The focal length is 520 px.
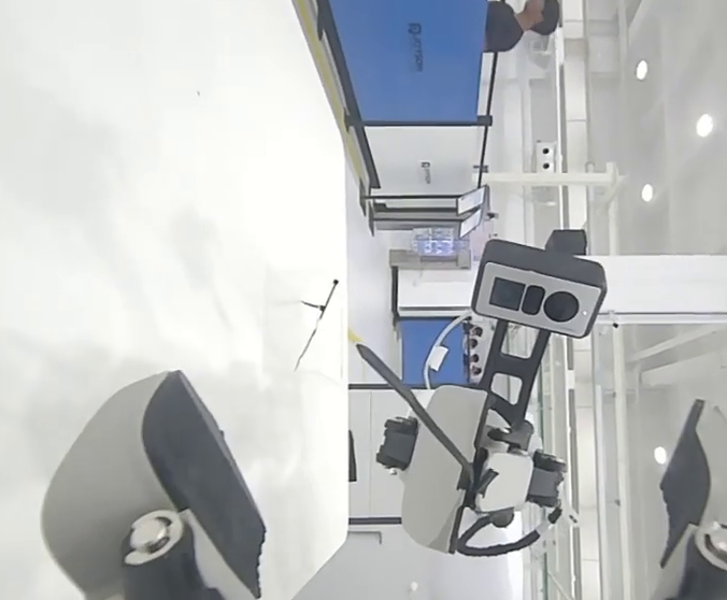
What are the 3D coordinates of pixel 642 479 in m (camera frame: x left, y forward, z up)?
(-3.235, 4.922, -2.060)

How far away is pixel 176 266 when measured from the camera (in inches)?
11.76

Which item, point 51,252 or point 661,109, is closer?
point 51,252

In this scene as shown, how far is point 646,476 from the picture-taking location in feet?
16.00

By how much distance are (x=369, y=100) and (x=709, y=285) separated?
3146 mm

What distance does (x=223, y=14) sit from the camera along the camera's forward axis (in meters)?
0.38

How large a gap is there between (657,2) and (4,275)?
22.201 ft

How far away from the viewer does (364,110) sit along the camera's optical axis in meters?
3.24

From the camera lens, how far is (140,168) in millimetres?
274

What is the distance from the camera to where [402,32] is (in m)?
2.67

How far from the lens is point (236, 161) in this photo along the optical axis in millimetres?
389

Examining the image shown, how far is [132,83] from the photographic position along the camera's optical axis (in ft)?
0.90

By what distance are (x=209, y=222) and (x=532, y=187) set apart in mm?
6074

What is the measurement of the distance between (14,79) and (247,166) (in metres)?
0.21

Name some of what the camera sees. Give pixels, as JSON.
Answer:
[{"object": "black zip tie", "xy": [323, 306]}]

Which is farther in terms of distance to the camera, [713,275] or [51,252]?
[713,275]

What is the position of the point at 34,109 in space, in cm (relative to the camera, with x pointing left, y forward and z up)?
(11.7, 21.2, 6.7)

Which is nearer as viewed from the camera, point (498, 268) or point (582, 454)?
point (498, 268)
